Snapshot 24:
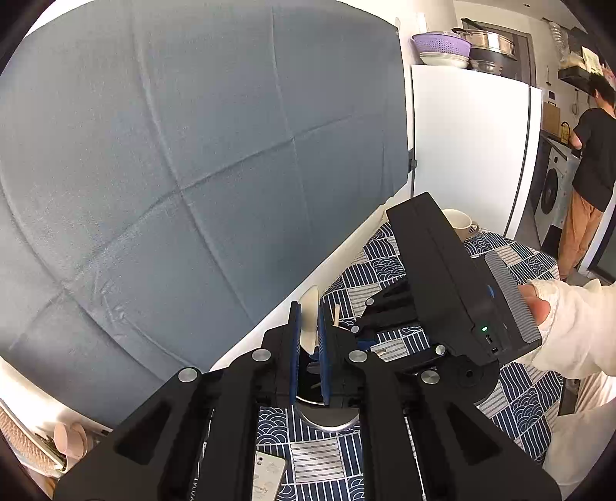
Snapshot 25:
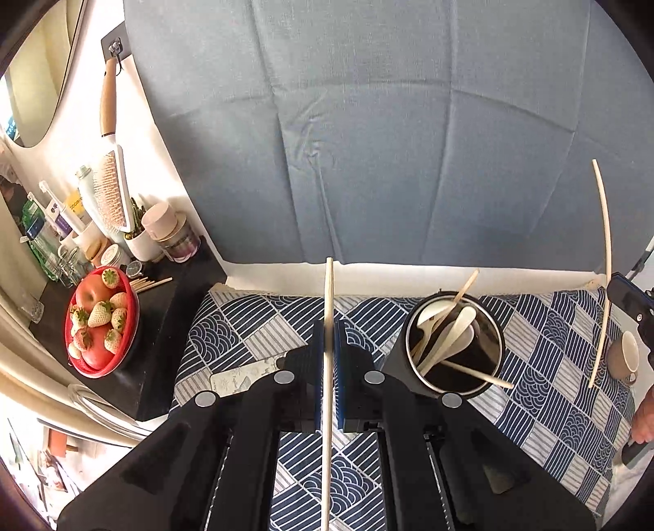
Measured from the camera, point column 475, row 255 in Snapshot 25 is 385 mm away.
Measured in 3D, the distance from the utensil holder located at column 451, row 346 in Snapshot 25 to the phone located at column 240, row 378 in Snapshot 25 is 285 mm.
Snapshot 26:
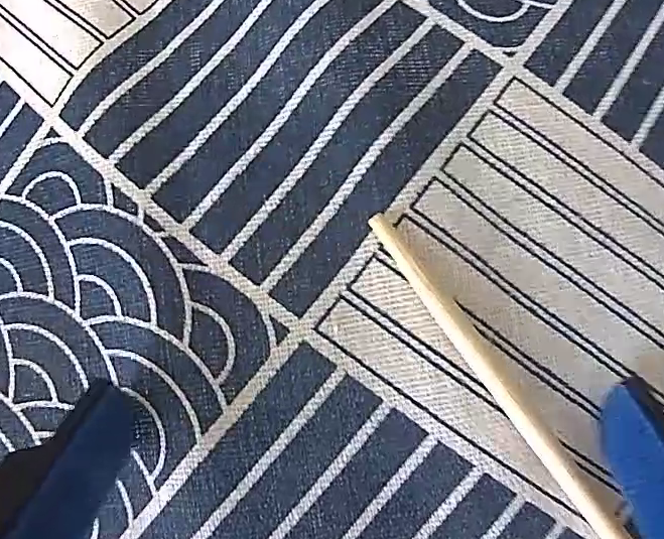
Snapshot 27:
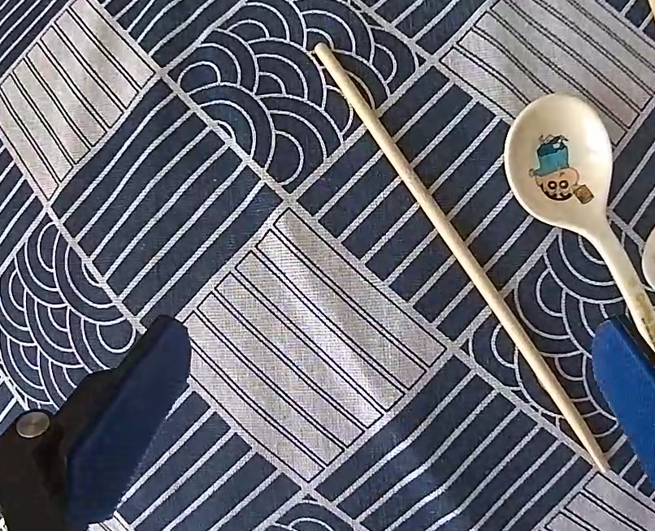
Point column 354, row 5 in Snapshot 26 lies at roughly 130 mm from the camera.
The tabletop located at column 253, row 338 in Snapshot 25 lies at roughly 373 mm from the camera.
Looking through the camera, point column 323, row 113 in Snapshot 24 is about 393 mm away.
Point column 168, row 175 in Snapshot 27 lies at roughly 178 mm from the camera.
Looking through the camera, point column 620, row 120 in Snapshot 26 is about 123 mm away.
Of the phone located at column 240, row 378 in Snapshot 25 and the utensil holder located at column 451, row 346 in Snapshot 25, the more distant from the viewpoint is the phone.
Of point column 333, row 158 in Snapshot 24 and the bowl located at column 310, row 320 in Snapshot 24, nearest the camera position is the bowl located at column 310, row 320 in Snapshot 24.
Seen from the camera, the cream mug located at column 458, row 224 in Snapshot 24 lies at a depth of 552 mm.
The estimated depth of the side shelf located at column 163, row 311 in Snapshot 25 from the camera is 337 mm.
